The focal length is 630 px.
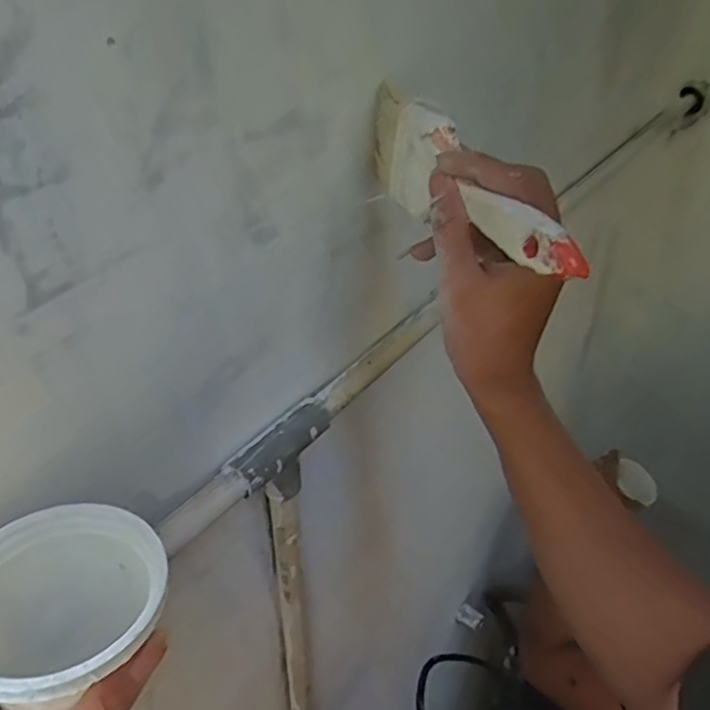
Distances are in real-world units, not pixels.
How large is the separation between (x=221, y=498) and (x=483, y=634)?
45.67 inches

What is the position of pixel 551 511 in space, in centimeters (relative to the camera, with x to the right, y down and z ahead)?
(11.5, 9.2, 37.1)

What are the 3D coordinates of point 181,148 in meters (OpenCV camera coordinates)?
(-0.087, -0.104, 0.318)

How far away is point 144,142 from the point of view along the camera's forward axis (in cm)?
30.1

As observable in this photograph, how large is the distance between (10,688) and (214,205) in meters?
0.239

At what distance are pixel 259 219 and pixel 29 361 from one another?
151mm

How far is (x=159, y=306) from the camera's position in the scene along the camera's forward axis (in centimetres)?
34.0

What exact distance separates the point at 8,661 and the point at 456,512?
2.642 ft

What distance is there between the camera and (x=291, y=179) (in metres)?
0.387

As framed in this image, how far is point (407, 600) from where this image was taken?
1.123 m

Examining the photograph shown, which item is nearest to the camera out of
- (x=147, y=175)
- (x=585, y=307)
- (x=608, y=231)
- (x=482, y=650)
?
(x=147, y=175)

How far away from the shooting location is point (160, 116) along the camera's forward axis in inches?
11.95

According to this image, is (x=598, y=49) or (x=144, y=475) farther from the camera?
(x=598, y=49)

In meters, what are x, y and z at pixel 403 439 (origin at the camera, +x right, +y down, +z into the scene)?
(0.074, 0.129, 0.967)

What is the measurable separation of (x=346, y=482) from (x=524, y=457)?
2.270 feet

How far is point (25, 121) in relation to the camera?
0.255 meters

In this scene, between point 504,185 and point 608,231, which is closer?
point 504,185

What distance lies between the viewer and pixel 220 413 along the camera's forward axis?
0.415 metres

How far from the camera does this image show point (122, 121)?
28.9 cm

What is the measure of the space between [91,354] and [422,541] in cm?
85.1

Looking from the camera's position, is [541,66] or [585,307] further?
[585,307]

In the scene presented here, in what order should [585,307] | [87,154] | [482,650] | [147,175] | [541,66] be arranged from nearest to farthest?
[87,154]
[147,175]
[541,66]
[585,307]
[482,650]

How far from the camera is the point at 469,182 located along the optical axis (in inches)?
13.09
